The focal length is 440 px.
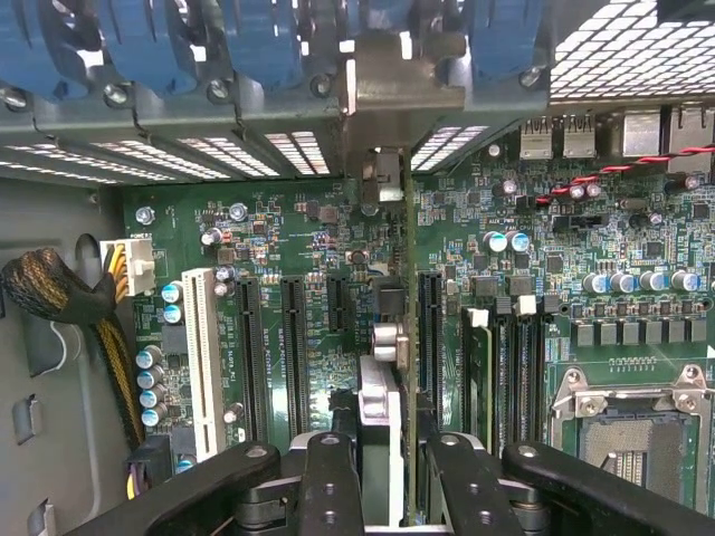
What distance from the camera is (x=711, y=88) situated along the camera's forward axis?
0.15 metres

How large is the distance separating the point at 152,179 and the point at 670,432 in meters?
0.26

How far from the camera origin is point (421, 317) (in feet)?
0.65

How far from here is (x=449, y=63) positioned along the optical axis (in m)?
0.09

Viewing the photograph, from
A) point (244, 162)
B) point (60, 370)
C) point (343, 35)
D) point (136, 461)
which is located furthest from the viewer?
point (136, 461)

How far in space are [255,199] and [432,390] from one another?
0.12m

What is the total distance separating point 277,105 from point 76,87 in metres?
0.04

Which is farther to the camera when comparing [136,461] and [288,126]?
[136,461]

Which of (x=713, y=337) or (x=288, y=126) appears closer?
(x=288, y=126)

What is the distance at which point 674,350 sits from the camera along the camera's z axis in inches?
8.02

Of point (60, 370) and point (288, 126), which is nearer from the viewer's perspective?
point (288, 126)

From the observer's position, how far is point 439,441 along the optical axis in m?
0.11

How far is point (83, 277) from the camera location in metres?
0.18

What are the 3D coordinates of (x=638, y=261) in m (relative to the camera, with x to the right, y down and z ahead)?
(0.129, -0.005, 0.200)

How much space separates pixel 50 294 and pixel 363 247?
118 mm

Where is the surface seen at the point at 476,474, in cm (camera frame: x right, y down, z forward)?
(2.5, 4.1, 9.0)

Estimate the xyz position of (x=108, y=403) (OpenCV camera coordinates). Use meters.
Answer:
(-0.109, 0.057, 0.191)

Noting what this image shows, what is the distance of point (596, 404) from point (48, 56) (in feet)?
0.76

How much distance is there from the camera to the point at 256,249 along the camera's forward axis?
0.650ft

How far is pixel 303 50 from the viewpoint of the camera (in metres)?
0.08

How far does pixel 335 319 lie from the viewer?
0.20m

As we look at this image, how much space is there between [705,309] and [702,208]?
0.05 metres

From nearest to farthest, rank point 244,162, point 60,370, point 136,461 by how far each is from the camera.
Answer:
point 244,162 < point 60,370 < point 136,461
